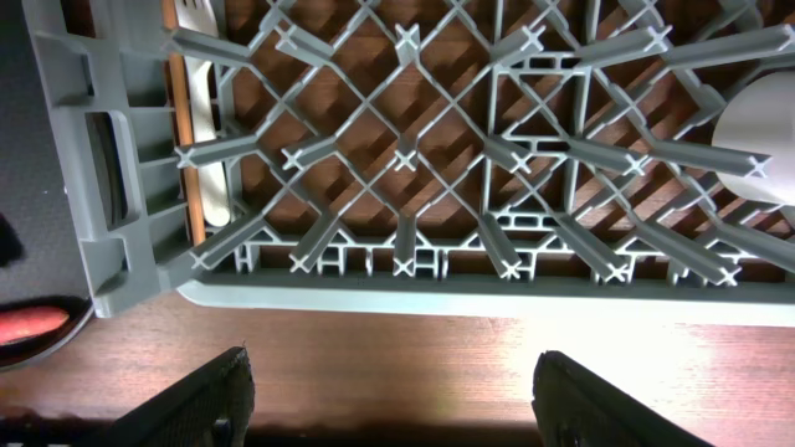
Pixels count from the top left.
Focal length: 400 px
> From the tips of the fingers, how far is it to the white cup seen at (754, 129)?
Roughly 24.2cm.
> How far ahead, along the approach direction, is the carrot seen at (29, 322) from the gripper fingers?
Roughly 17.8cm.
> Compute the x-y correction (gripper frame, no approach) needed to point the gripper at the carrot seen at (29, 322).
28.7cm left; 13.0cm down.
